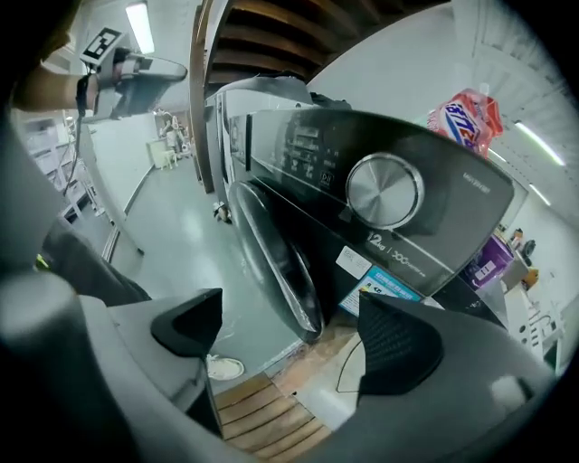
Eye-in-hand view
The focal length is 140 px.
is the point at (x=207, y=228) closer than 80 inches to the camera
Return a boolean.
true

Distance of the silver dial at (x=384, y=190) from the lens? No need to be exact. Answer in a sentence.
Its depth is about 4 inches.

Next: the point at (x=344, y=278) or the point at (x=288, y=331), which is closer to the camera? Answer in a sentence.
The point at (x=344, y=278) is closer.

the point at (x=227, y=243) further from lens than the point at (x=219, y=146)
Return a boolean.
true

